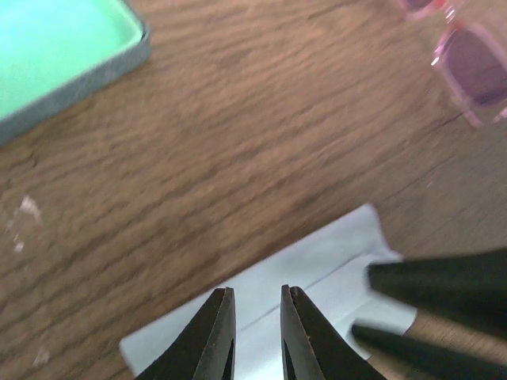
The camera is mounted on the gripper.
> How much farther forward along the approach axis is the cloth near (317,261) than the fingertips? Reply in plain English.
Depth-wise, along the approach, the cloth near (317,261) lies in front of the fingers by 5.8 centimeters.
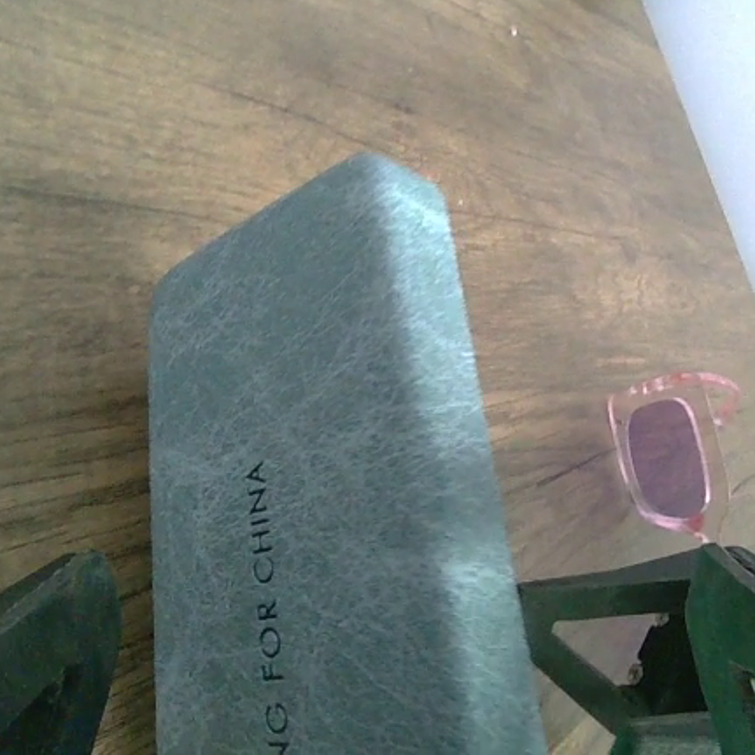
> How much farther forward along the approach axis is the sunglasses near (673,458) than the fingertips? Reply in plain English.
Depth-wise, along the approach, the sunglasses near (673,458) lies in front of the fingers by 17.5 centimeters.
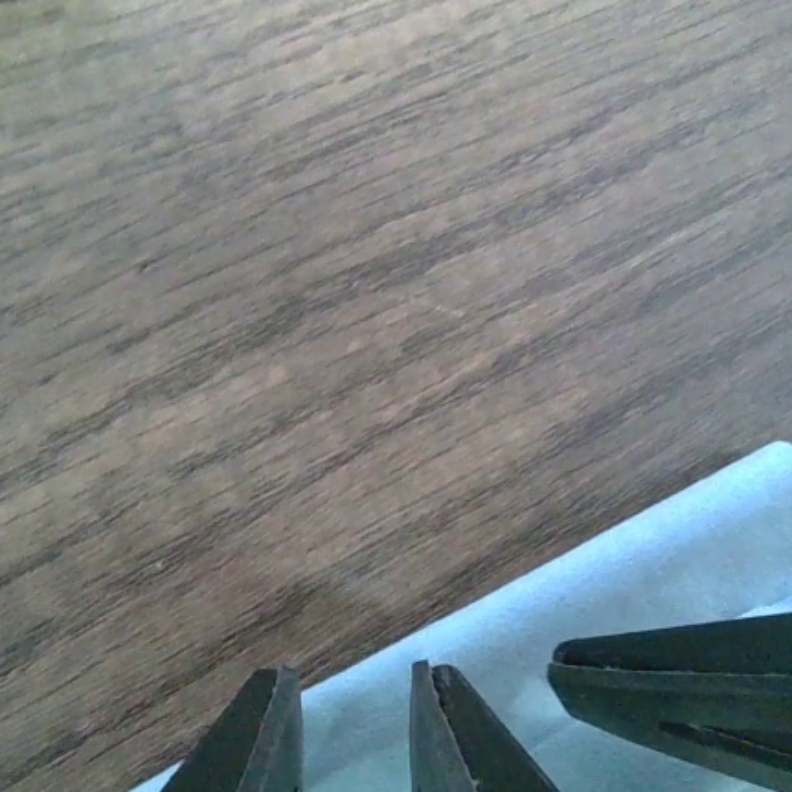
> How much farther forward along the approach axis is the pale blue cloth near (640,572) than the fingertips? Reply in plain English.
Depth-wise, along the approach, the pale blue cloth near (640,572) lies in front of the fingers by 2.3 centimeters.
